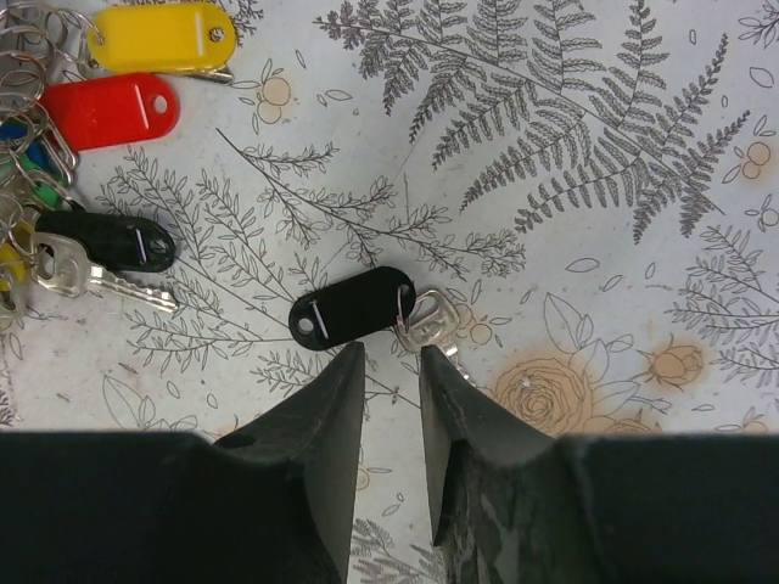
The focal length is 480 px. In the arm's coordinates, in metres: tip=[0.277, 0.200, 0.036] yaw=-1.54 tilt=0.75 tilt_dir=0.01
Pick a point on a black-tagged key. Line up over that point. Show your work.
Black-tagged key: at (353, 308)
Going straight down, the gripper lands at: (391, 337)
Offset right in the image ≈ -0.014 m
Offset up in the image ≈ 0.011 m
Image right, in the arm's axes = (cos(yaw), sin(yaw)) = (cos(-1.54), sin(-1.54)) = (0.031, -1.000)
Image up, in the arm's axes = (-sin(yaw), cos(yaw)) = (1.000, 0.031)
Move = offset right * image right + offset up * image up = -0.014 * (0.031, -1.000) + 0.011 * (1.000, 0.031) = (0.011, 0.014) m
New position = tip + move = (0.277, 0.200) + (0.011, 0.014) = (0.288, 0.214) m
Length of the move = sqrt(0.011^2 + 0.014^2) = 0.018 m
Already lined up (within 0.02 m)? 0.018 < 0.02, so yes
